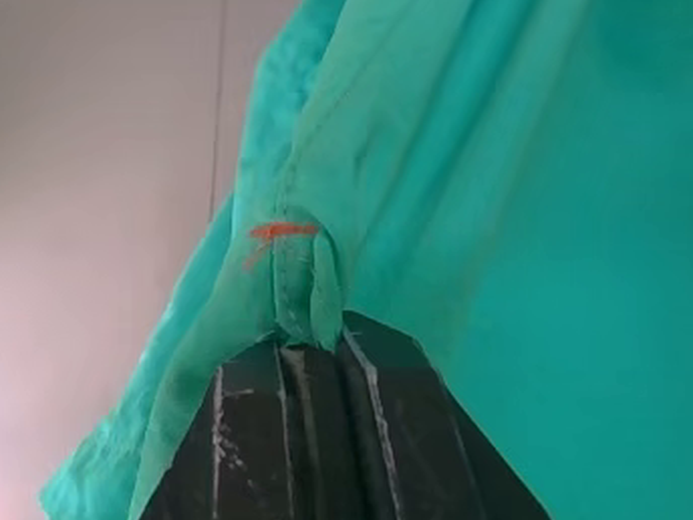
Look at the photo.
Is pixel column 315, row 422 nearer to the point the photo was taken from than pixel column 283, row 190? Answer: yep
From the camera, how far is pixel column 260, row 271? Answer in cm. Answer: approx. 9.3 cm
Measure the straight-line distance from pixel column 19, row 275 to pixel column 315, row 422. Answer in cm. Answer: approx. 31.3 cm
Can you tell how far pixel column 305, row 279 is from the camera? Answer in cm. Answer: approx. 9.2 cm
depth of pixel column 403, row 303
Answer in cm. Answer: approx. 11.7 cm
the depth at pixel column 166, row 172? Answer in cm. Answer: approx. 33.2 cm
Estimate how far from the lens pixel column 19, row 275 is. Answer in cm. Answer: approx. 34.6 cm
